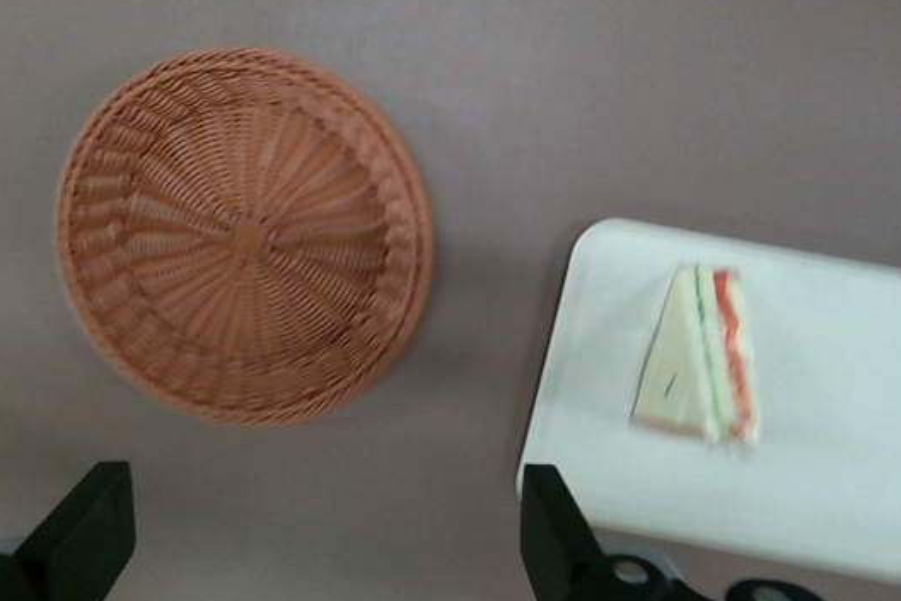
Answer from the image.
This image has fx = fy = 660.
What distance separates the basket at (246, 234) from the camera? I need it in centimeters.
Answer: 54.8 centimeters
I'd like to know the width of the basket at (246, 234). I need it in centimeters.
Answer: 29.1 centimeters
